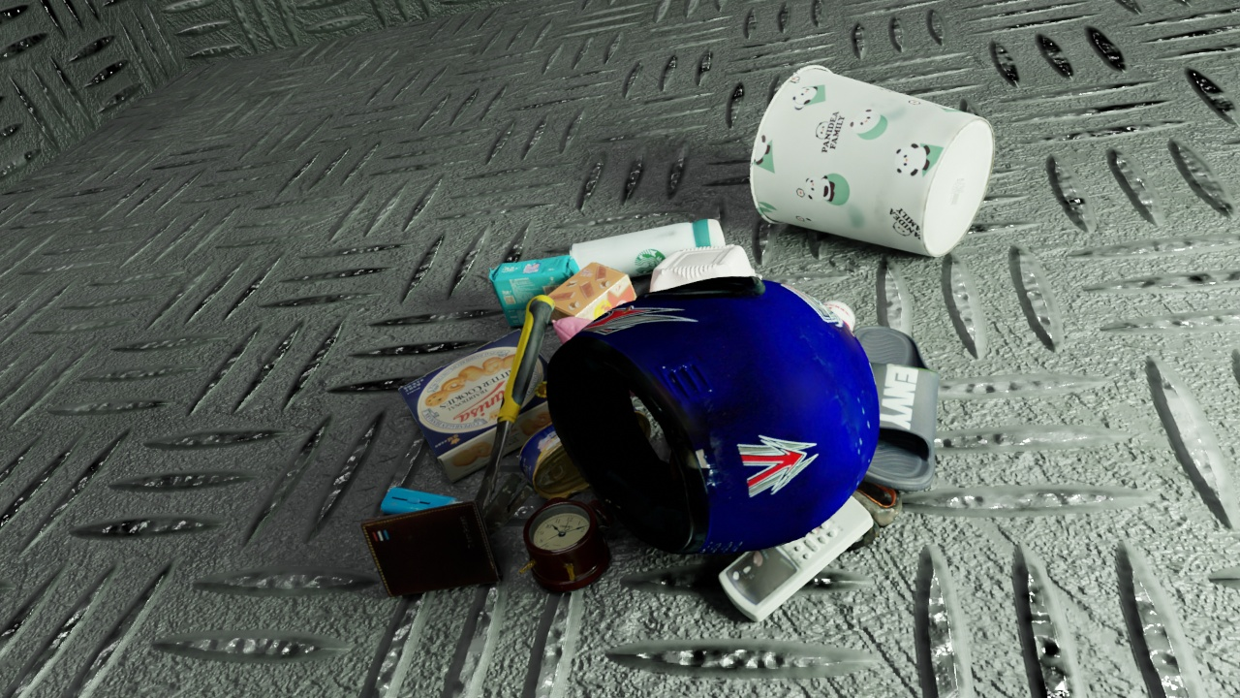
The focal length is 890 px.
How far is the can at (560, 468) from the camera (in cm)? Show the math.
Opposite edges: (538, 495), (639, 412)
Real span across the view ~ 14.5 cm
Span in pixels = sqrt((639 - 538)**2 + (495 - 412)**2) = 131 px
Distance = focal length * real span / span in pixels = 890 * 14.5 / 131 = 98.5 cm
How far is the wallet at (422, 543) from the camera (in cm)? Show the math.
Opposite edges: (374, 562), (489, 540)
Real span across the view ~ 11.8 cm
Span in pixels = sqrt((489 - 374)**2 + (562 - 540)**2) = 117 px
Distance = focal length * real span / span in pixels = 890 * 11.8 / 117 = 89.8 cm
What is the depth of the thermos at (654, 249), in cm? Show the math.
Opposite edges: (577, 266), (724, 236)
Real span across the view ~ 22.1 cm
Span in pixels = sqrt((724 - 577)**2 + (266 - 236)**2) = 150 px
Distance = focal length * real span / span in pixels = 890 * 22.1 / 150 = 131.1 cm
